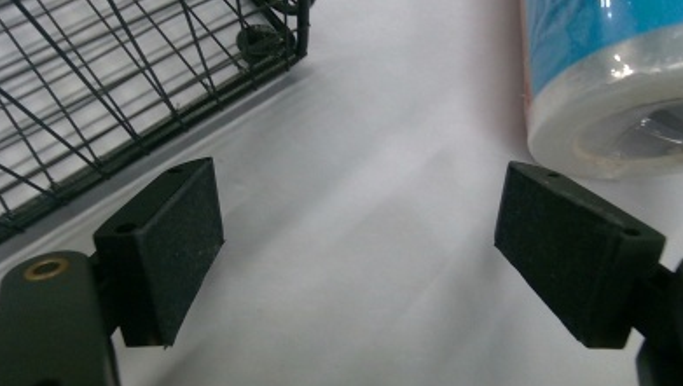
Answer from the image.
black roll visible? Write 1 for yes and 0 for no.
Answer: 0
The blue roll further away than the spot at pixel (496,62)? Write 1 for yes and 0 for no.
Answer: 0
